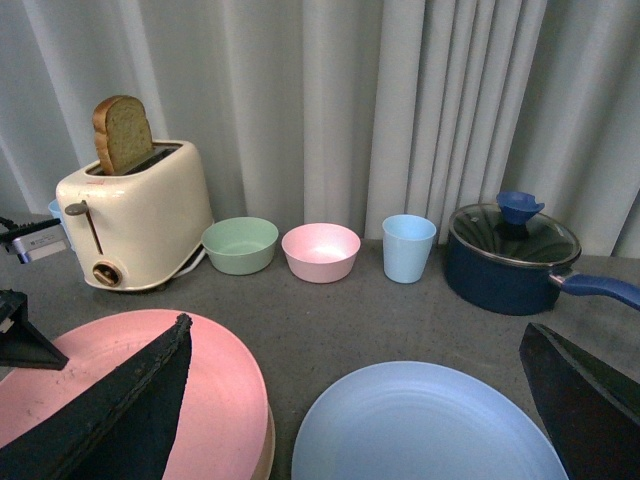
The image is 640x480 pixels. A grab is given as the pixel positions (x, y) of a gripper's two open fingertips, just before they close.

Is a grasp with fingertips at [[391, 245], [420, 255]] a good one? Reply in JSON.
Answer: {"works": false, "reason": "too_narrow"}

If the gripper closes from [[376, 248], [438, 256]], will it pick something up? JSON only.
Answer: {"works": true}

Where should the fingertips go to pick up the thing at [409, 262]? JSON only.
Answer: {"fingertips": [[373, 246], [435, 261]]}

